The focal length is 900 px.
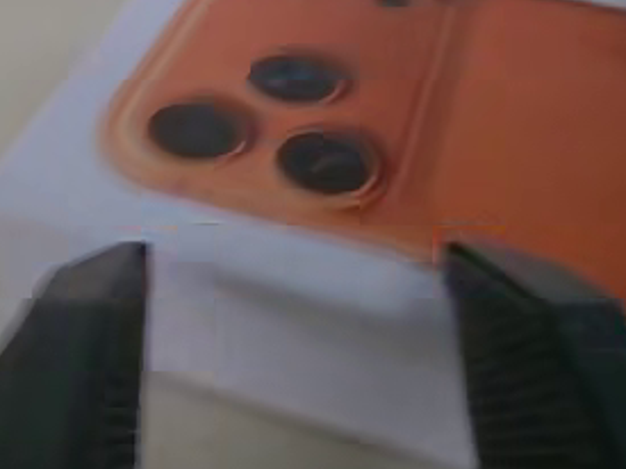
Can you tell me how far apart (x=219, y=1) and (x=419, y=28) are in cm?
4.0

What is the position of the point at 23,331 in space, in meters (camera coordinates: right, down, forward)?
(-0.026, 0.009, 0.081)

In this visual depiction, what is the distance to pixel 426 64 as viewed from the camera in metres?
0.152

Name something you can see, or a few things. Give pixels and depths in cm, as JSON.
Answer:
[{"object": "box wall", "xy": [260, 338], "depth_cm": 11.9}]

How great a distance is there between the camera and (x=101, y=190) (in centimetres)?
13.4

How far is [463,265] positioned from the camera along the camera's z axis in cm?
11.2

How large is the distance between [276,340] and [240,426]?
14 millimetres

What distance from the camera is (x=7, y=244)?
5.05 inches

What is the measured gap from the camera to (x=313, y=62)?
0.159 metres

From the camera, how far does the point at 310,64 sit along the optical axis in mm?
158

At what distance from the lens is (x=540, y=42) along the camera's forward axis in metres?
0.156

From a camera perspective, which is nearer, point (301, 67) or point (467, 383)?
point (467, 383)

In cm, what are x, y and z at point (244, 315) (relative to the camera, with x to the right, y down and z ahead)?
(-0.9, 1.0, 11.7)

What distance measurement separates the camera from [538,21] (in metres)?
0.160

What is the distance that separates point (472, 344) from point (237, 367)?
0.033m
